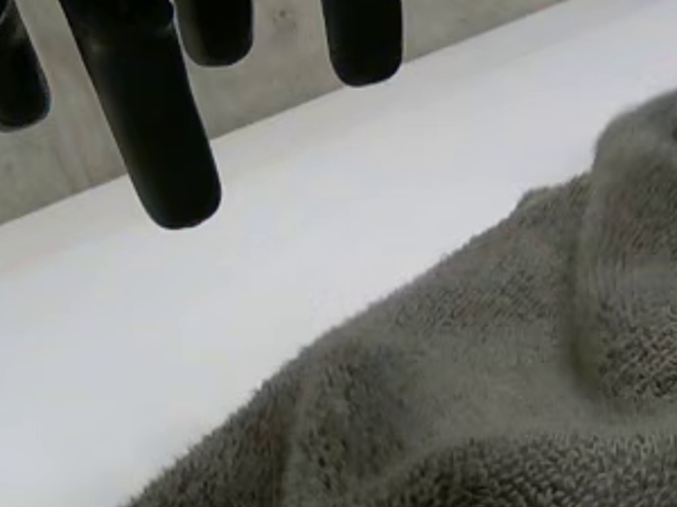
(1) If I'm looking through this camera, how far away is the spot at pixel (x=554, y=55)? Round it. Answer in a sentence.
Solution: From the lens, the spot at pixel (x=554, y=55) is about 74 centimeters away.
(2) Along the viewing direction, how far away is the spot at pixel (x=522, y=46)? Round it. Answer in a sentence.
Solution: From the viewpoint of this photo, the spot at pixel (x=522, y=46) is 80 centimeters away.
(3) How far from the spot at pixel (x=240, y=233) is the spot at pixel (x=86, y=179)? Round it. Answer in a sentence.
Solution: The straight-line distance between the spot at pixel (x=86, y=179) and the spot at pixel (x=240, y=233) is 23 centimeters.
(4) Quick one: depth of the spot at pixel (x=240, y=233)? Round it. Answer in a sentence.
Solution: From the viewpoint of this photo, the spot at pixel (x=240, y=233) is 55 centimeters away.
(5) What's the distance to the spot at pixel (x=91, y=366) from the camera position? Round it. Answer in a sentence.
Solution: The spot at pixel (x=91, y=366) lies at roughly 44 centimeters from the camera.
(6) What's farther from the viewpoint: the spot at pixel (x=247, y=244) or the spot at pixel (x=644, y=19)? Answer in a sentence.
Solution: In terms of distance to the camera, between the spot at pixel (x=247, y=244) and the spot at pixel (x=644, y=19) the larger belongs to the spot at pixel (x=644, y=19).
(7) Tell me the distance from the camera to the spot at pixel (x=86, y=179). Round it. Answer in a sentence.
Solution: From the lens, the spot at pixel (x=86, y=179) is about 73 centimeters away.
